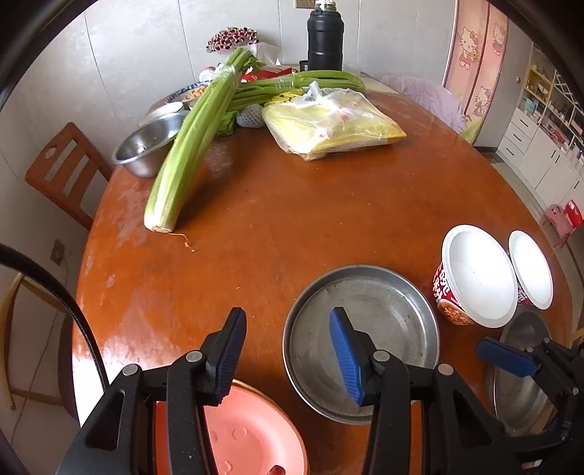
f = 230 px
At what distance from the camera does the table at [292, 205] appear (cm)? 26.4 centimeters.
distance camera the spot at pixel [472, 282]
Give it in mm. 190 millimeters.
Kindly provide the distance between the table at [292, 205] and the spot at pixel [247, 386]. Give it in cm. 20.1 centimeters.
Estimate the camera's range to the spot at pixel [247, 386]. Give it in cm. 14.0 centimeters.
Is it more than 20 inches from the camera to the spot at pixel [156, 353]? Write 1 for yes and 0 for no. 0
